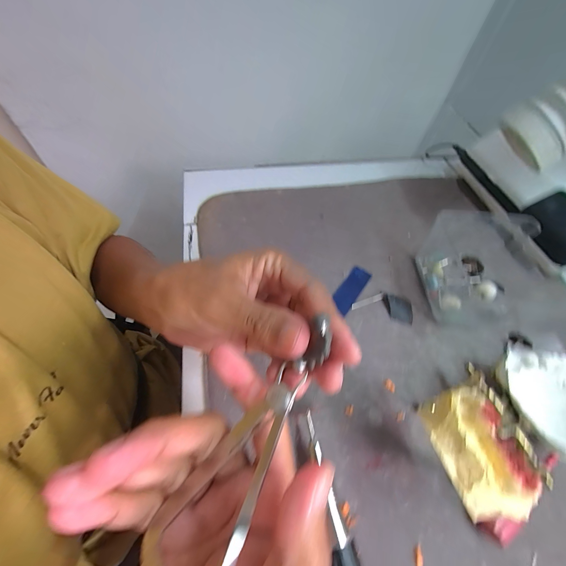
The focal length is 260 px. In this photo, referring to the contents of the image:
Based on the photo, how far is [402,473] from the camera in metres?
0.182

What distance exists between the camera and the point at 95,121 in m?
0.471

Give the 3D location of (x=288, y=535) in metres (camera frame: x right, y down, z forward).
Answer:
(0.002, 0.082, 0.084)

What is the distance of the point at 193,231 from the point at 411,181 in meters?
0.298

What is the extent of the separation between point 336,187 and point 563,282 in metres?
0.267

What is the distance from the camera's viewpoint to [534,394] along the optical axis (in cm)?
19.1

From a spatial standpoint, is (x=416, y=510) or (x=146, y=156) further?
(x=146, y=156)

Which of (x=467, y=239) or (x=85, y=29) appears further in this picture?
(x=85, y=29)

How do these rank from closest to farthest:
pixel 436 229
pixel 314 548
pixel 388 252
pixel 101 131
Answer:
pixel 314 548 < pixel 436 229 < pixel 388 252 < pixel 101 131

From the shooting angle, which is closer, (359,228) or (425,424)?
(425,424)

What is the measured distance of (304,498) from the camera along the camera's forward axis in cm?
8.7

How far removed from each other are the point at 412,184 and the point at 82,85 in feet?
1.808

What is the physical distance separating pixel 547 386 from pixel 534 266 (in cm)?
14.4

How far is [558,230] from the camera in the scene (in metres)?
0.253

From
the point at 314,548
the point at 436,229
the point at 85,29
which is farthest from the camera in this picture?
the point at 85,29

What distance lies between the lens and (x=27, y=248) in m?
0.185

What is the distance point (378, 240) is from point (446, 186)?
0.152m

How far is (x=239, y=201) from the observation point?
31.6 centimetres

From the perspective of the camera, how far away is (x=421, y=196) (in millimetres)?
346

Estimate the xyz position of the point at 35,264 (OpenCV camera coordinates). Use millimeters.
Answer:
(-179, -13, 187)

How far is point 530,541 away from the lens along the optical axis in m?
0.167

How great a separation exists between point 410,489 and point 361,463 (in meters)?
0.035

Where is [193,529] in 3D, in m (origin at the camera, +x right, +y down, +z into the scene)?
(-0.042, 0.114, 0.120)
